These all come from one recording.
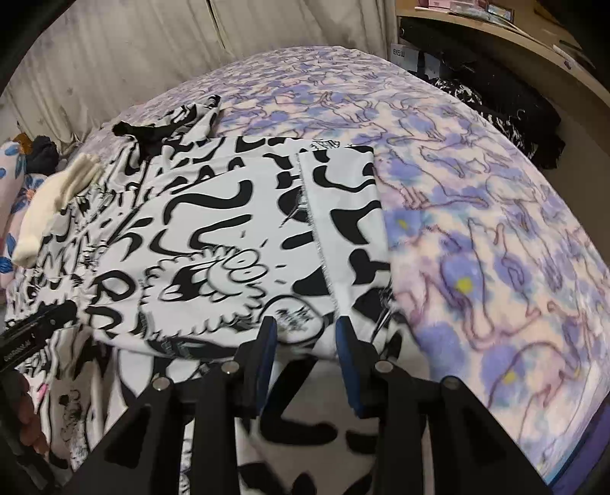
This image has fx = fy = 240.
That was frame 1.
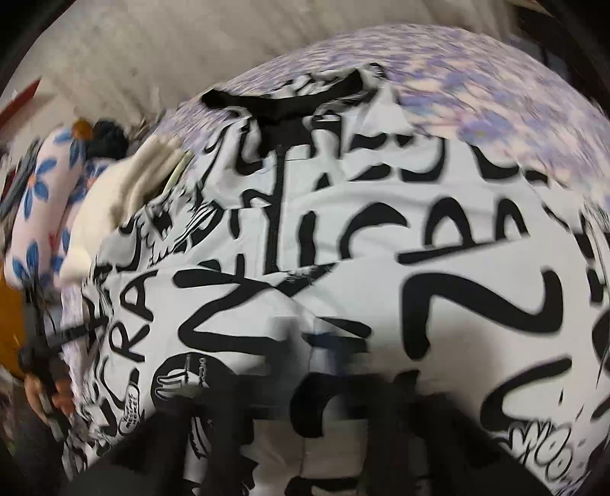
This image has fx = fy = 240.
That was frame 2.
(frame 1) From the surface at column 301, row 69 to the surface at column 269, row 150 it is 44.8 cm.
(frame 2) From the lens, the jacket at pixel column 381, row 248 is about 14.1 cm away.
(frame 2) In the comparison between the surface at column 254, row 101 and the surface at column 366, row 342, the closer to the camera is the surface at column 366, row 342.
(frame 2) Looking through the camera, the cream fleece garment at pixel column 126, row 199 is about 25.7 cm away.
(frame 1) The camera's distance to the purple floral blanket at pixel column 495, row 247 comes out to 16.0 cm.
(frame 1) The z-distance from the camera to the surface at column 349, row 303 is 14.3 cm.
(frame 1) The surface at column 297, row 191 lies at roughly 22.0 cm from the camera.
